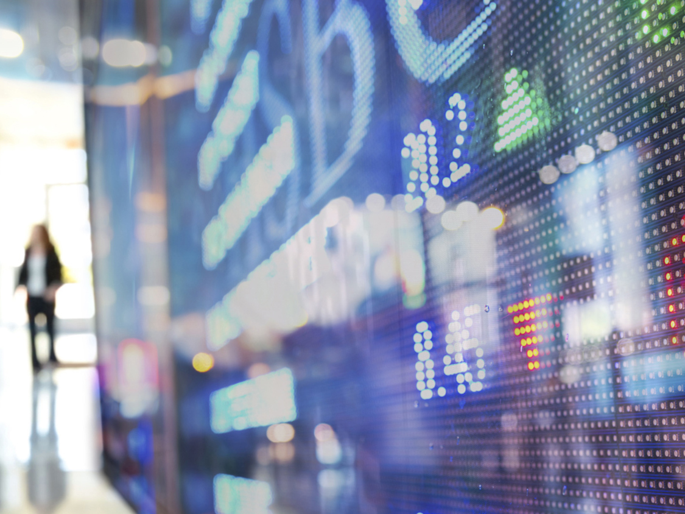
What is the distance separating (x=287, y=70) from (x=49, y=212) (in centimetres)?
1645

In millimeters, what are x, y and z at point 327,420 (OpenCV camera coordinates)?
(-33, 369, 1555)

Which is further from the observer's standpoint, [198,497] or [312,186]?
[198,497]

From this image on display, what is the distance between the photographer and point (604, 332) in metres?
0.74

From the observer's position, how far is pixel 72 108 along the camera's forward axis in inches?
519

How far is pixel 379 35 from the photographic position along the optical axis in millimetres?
1226

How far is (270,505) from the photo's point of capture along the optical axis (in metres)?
1.95

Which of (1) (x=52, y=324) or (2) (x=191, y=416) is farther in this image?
(1) (x=52, y=324)

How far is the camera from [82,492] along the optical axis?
347 cm

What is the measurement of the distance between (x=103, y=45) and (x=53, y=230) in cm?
1396

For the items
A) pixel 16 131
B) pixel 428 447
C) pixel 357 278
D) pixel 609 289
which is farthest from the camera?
pixel 16 131

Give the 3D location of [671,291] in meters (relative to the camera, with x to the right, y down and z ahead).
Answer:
(0.32, 0.03, 0.66)

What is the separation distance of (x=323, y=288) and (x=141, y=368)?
1.96 m

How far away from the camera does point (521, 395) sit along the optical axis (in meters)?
0.87

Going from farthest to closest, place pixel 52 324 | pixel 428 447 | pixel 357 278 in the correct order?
pixel 52 324 > pixel 357 278 > pixel 428 447

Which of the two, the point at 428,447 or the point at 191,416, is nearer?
the point at 428,447

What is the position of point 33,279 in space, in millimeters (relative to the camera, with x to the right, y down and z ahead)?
(-3738, 269, 8436)

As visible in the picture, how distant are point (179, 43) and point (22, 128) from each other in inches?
531

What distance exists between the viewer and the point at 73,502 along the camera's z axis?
3.24 m

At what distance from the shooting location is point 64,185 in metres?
16.7

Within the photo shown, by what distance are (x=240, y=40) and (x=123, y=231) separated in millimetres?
2167

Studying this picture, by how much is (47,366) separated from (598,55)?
940 centimetres

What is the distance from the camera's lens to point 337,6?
1.39m
